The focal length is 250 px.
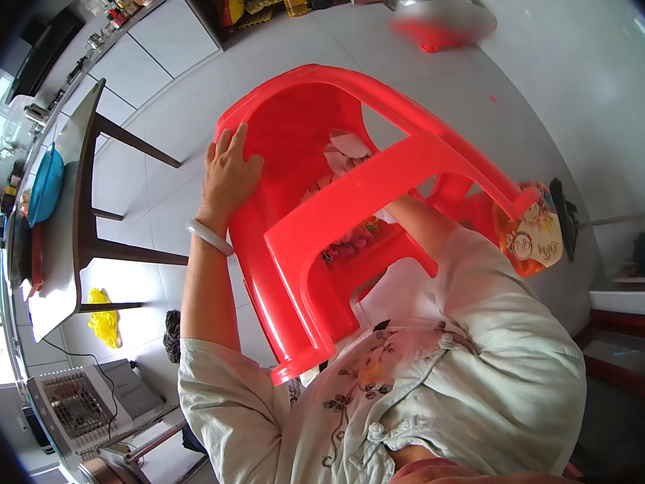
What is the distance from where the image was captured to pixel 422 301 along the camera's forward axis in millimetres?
535

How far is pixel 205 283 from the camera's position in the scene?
252 mm

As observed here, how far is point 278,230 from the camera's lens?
0.248 metres

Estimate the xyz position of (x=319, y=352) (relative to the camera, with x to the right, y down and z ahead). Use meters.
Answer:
(-0.003, 0.094, 0.200)

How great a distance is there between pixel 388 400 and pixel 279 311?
0.475 feet

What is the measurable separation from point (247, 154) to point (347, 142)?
0.799 ft

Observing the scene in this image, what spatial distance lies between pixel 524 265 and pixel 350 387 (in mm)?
602

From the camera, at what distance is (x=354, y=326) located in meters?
0.542

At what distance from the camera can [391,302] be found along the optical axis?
563 mm

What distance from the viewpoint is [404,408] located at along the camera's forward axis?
191mm

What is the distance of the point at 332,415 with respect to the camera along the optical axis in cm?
23.4

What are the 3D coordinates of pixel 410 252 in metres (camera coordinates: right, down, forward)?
(0.202, 0.025, 0.552)

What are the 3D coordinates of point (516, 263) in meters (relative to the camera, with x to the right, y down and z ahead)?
(0.533, 0.057, 0.537)

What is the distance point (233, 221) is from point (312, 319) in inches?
6.69

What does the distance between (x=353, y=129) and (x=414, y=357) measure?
487 mm

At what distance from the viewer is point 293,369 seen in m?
0.202

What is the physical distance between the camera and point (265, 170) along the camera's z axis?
0.600 m
